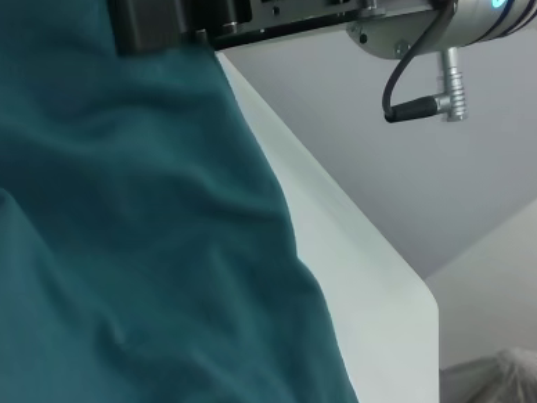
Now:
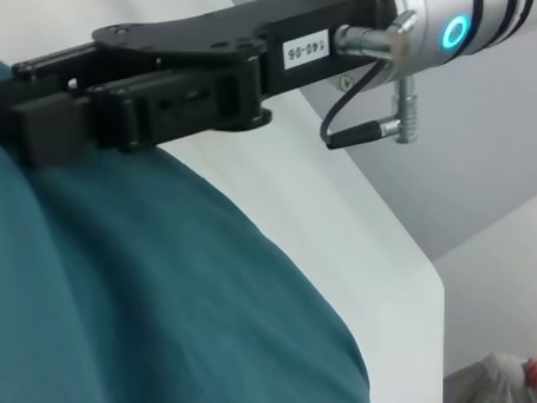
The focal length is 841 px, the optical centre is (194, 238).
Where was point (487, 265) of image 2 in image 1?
[491, 258]
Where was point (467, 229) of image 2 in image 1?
[459, 243]
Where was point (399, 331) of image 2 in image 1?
[392, 358]
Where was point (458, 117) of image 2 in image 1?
[443, 135]
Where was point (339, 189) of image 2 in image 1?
[329, 216]
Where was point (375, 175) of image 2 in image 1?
[366, 195]
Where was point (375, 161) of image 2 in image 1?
[365, 181]
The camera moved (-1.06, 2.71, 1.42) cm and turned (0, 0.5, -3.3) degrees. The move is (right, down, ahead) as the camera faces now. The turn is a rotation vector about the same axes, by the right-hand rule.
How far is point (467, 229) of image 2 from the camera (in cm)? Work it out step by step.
In image 1: (459, 243)
Lens distortion: small
With the camera's turn undone = (459, 243) rotated by (0, -0.5, 3.3) degrees = (450, 258)
Shift in y = 258 - 229 = 29 px
Pixels from centre = 258 - 238 = 20 px
Depth = (focal length * move down - pixels from centre * move ahead) / shift = (841 * 2.71 - 20 * 1.42) / 29 = (2279.11 - 28.4) / 29 = 2250.71 / 29 = 77.6 cm
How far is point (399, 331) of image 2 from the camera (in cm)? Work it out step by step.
In image 1: (392, 358)
Lens distortion: small
With the camera's turn undone = (392, 358) rotated by (0, -0.5, 3.3) degrees = (377, 369)
Shift in y = 369 - 331 = 38 px
Pixels from centre = 369 - 238 = 131 px
Depth = (focal length * move down - pixels from centre * move ahead) / shift = (841 * 2.71 - 131 * 1.42) / 38 = (2279.11 - 186.02) / 38 = 2093.09 / 38 = 55.1 cm
